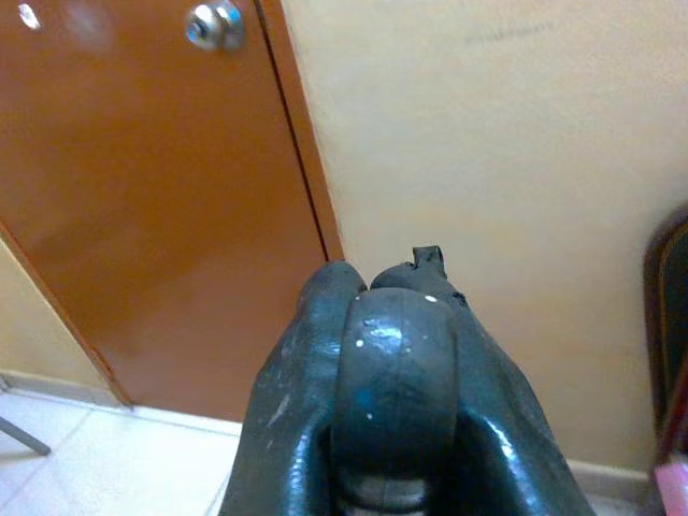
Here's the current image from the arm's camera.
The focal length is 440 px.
### Checking: how far is the surface at column 556, row 120 from my camera right now?
[A] 47 cm
[B] 76 cm
[C] 29 cm
[A] 47 cm

### how far is the surface at column 483, row 229 from the surface at column 81, row 345 in real life
[A] 47 cm
[B] 73 cm
[C] 112 cm
[C] 112 cm

### From the camera's point of view, is the surface at column 324, row 389 or the surface at column 460, row 151 farther away?
[A] the surface at column 460, row 151
[B] the surface at column 324, row 389
[A] the surface at column 460, row 151

### Need to know if the surface at column 661, row 335 is further from the camera than the surface at column 81, row 345.
[A] No
[B] Yes
[A] No

### So how far away from us is the surface at column 349, row 312 in this picture?
[A] 12 cm
[B] 6 cm
[B] 6 cm

### How far are the surface at column 556, row 120 and the surface at column 324, row 389 from each other?
[A] 50 cm
[B] 32 cm
[C] 21 cm
[D] 14 cm
[A] 50 cm

### What distance separates the surface at column 483, row 229 from the camera?
[A] 33 cm
[B] 58 cm
[B] 58 cm

### need distance the surface at column 349, row 312 to the surface at column 460, row 151
[A] 27 cm
[B] 50 cm
[C] 93 cm
[B] 50 cm

